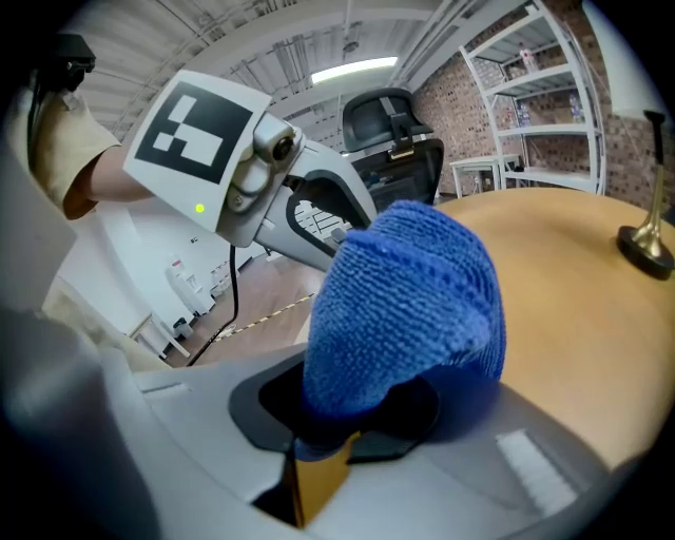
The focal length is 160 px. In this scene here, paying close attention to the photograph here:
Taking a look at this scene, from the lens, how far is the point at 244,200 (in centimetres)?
9.2

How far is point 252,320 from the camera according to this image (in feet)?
5.651

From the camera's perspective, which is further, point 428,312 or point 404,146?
point 404,146

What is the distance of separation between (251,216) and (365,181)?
20.47 inches

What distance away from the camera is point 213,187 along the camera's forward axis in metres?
0.066

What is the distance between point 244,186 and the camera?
8.7cm

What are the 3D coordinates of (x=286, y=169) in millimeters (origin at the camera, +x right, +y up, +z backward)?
(-40, 72, -105)

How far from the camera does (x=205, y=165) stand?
60 mm

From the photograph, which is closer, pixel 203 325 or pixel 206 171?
pixel 206 171

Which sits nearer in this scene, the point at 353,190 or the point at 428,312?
the point at 428,312

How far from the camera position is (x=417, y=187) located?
0.608 meters

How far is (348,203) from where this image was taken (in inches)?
5.44

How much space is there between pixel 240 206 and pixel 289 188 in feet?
0.127

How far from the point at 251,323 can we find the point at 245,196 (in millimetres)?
1997

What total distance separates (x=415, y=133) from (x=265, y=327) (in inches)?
74.11

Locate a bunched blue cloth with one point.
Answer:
[407,295]

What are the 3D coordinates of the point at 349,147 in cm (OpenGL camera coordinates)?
(3.2, 38.2, -44.3)

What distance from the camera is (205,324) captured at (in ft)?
6.734
